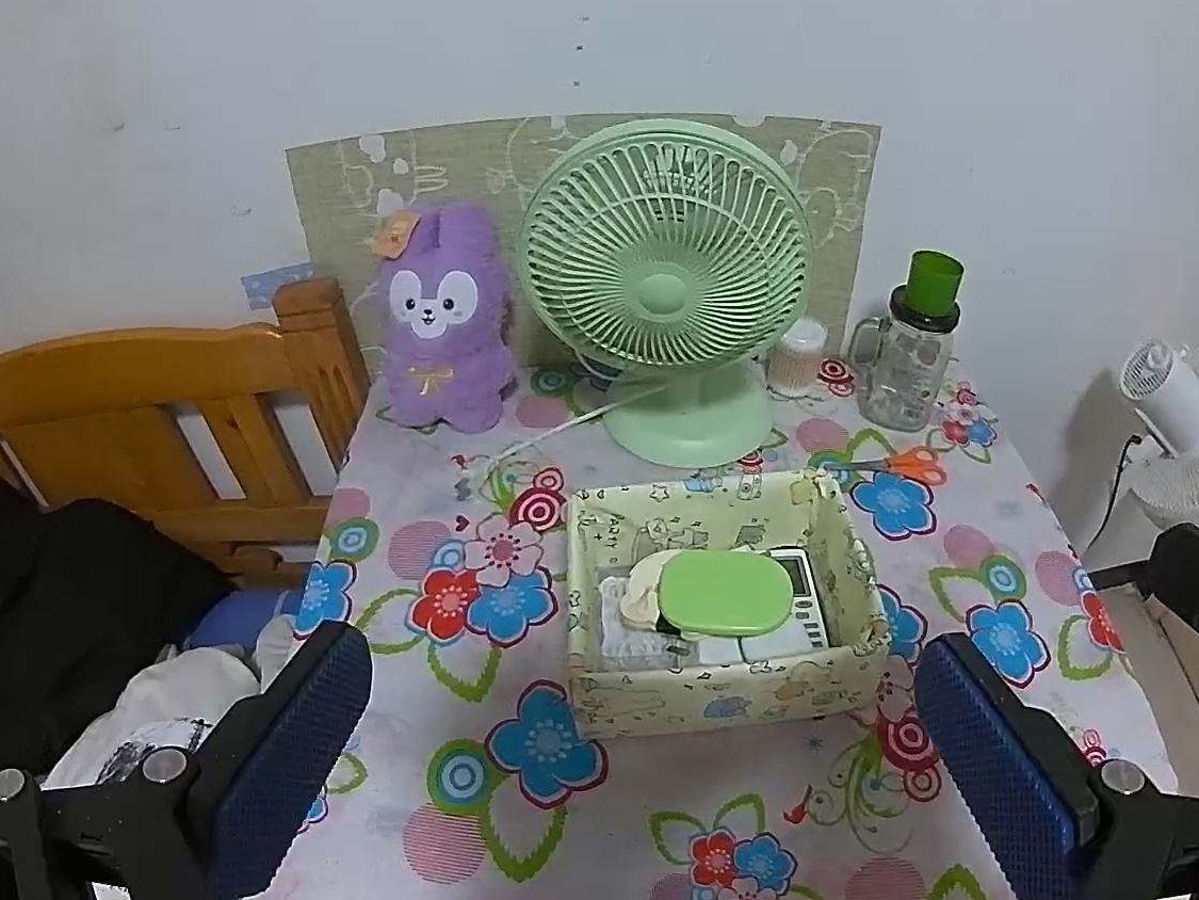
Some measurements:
> Set the gripper width for the green desk fan seen at (664, 236): how wide is it? Answer in a sentence.
The breadth of the green desk fan seen at (664, 236) is about 0.215 meters.
> How far do you reckon the yellow patterned box seen at (617, 525) is from the purple plush rabbit seen at (446, 289)? Reply in plain English.
Straight-line distance, the yellow patterned box seen at (617, 525) to the purple plush rabbit seen at (446, 289): 0.283 meters.
> What's the distance from my viewpoint to the green desk fan seen at (664, 236)? Answer in a sentence.
The depth at the green desk fan seen at (664, 236) is 0.417 meters.
